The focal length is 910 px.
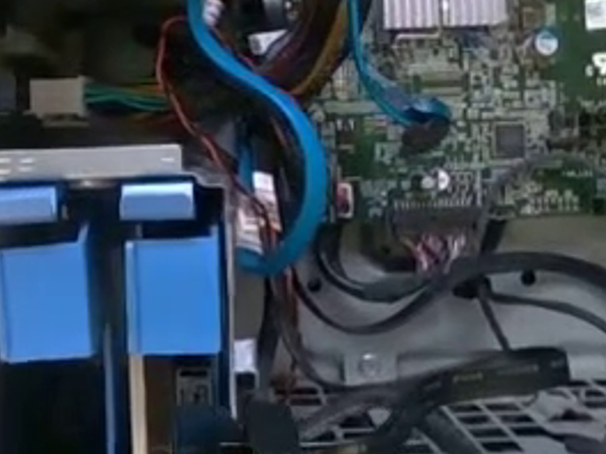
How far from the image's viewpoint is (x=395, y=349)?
36.0cm

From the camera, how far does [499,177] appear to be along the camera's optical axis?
344 mm

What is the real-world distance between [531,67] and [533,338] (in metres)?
0.103

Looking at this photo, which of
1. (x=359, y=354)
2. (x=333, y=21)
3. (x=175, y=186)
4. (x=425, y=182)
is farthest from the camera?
(x=359, y=354)

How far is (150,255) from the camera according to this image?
20.1cm

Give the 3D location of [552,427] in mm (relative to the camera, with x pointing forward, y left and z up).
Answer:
(305, -76, -62)

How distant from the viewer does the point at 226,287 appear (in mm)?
205

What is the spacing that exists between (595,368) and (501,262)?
0.061m

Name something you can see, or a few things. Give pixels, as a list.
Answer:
- looping blue flat cable [306,154]

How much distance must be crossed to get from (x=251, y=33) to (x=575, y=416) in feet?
0.537

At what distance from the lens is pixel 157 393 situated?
21.0 cm

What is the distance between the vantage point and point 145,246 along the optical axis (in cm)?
20.0

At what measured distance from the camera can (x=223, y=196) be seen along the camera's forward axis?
205 millimetres

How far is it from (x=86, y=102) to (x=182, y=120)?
2.8 cm

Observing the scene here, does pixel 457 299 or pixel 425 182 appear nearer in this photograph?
pixel 425 182

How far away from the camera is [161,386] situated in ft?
0.690

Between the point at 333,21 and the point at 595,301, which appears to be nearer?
the point at 333,21

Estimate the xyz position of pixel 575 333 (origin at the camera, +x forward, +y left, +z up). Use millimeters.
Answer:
(367, -101, -40)
